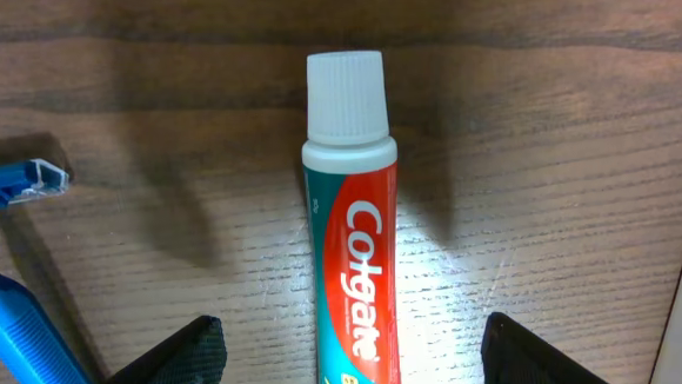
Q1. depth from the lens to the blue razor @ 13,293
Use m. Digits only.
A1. 0.094

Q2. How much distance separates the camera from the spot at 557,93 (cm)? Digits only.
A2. 9.9

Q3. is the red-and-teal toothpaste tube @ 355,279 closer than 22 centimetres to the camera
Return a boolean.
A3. True

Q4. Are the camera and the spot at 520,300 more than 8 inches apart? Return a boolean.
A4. False

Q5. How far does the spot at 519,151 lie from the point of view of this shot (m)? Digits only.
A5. 0.104

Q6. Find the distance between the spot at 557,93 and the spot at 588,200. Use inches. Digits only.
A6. 1.3

